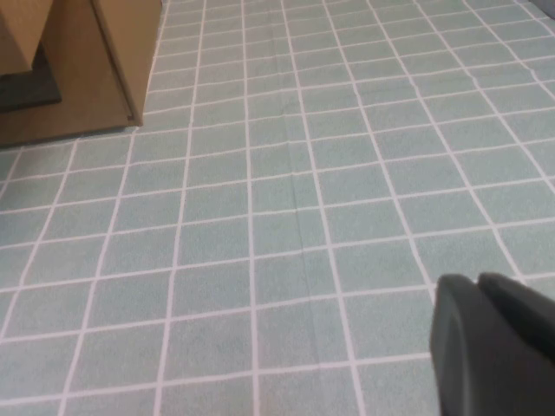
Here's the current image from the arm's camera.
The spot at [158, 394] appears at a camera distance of 10.1 inches.
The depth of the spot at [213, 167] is 15.6 inches.
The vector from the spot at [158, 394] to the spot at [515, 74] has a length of 15.3 inches.
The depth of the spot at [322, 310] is 11.2 inches.
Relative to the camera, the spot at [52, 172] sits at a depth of 16.2 inches.
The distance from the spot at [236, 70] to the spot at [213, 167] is 6.2 inches.
